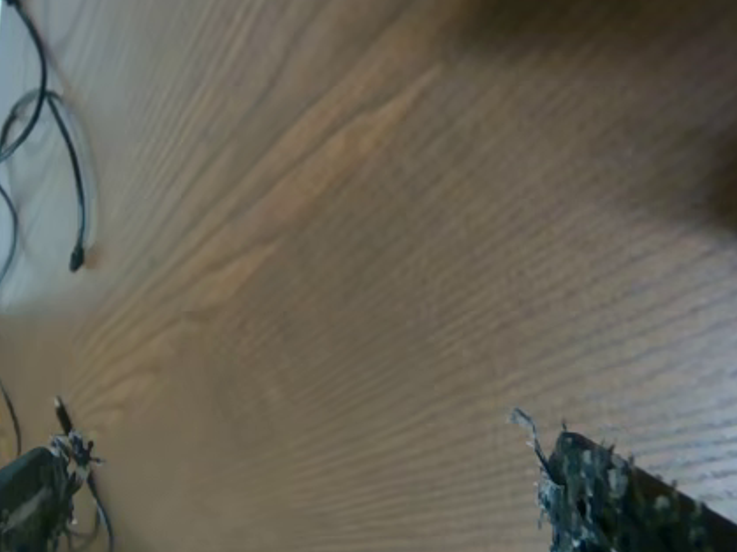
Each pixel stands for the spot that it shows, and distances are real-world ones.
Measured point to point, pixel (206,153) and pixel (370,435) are 15.3 cm apart.
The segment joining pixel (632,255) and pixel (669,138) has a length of 2.9 cm.
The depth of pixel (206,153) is 27.3 cm.
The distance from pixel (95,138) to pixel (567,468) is 36.3 cm.
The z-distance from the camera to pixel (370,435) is 23.3 cm.
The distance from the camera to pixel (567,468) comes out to 9.4 cm.
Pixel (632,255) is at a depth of 15.3 cm.
